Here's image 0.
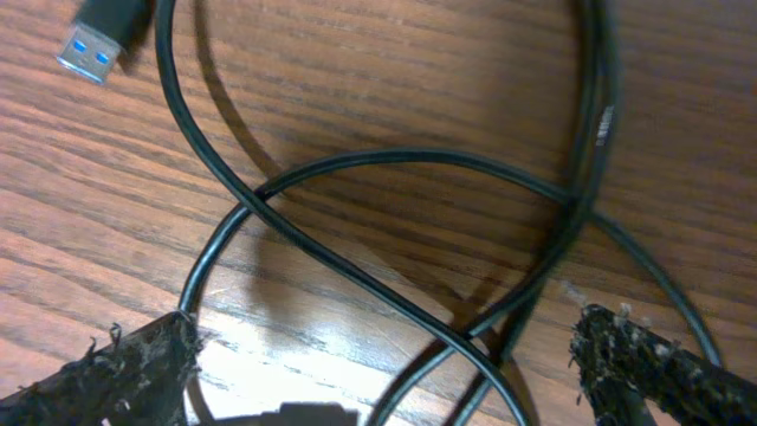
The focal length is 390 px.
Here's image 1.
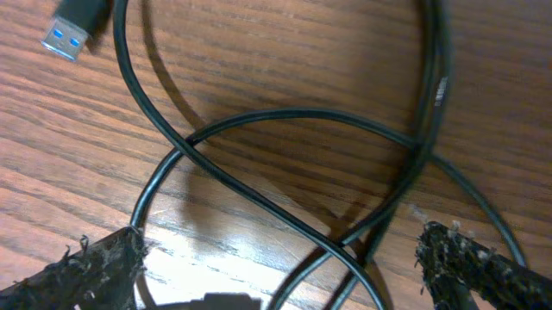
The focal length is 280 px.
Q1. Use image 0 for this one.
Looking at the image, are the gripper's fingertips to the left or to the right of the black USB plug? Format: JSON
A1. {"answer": "right"}

